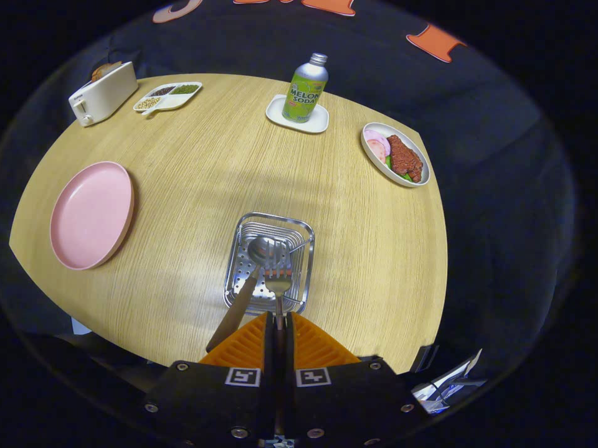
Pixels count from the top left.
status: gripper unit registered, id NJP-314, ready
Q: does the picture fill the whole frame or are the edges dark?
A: the edges are dark, with a round fisheye look that leaves the corners black.
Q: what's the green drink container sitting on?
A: it's standing on a small white tray.
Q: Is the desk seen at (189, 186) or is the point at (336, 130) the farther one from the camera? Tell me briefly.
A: The point at (336, 130) is the farther one.
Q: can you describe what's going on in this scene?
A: a gripper with orange fingers is holding a fork over a metal basket on a light wood table. around it are a pink plate, a melon soda, a bowl of food, a divided dish and a white toaster-like thing. dark fabric surrounds the table.
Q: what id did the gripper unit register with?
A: NJP-314
